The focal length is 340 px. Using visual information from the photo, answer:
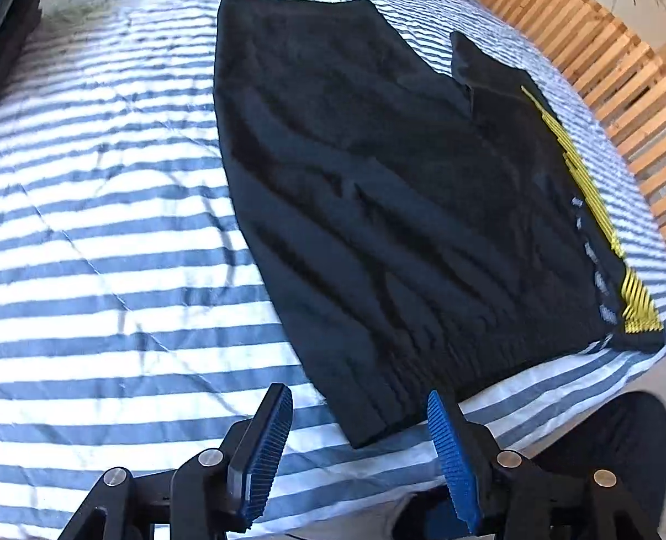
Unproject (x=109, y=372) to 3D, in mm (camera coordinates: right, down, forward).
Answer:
(-102, 42, 126)

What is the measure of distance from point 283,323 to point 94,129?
0.618 ft

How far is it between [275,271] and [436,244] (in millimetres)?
104

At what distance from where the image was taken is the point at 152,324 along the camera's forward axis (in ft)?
0.468

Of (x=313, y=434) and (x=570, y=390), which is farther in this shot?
(x=570, y=390)

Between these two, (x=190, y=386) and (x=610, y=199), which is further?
(x=610, y=199)

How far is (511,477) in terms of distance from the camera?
0.059 meters

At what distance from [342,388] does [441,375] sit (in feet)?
0.186

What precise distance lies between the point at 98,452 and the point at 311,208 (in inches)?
6.63

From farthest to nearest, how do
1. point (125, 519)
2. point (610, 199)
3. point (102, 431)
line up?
point (610, 199) > point (102, 431) > point (125, 519)

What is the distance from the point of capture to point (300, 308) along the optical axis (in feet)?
0.546

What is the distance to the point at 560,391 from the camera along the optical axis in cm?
19.2

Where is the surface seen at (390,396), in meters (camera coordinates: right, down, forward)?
(0.027, 0.060, 0.154)

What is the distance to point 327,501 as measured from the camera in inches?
4.92

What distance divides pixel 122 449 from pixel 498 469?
0.470 ft

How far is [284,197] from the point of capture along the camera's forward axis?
0.194m

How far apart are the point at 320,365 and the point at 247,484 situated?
9.1cm

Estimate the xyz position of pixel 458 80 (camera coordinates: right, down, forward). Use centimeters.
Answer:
(14.0, -22.8, 34.0)

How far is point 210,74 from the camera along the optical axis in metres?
0.229

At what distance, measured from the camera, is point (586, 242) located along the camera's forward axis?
0.936 feet

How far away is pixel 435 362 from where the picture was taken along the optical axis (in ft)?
0.568

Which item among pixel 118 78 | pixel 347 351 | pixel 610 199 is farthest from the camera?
pixel 610 199

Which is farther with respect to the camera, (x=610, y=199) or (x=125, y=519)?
(x=610, y=199)
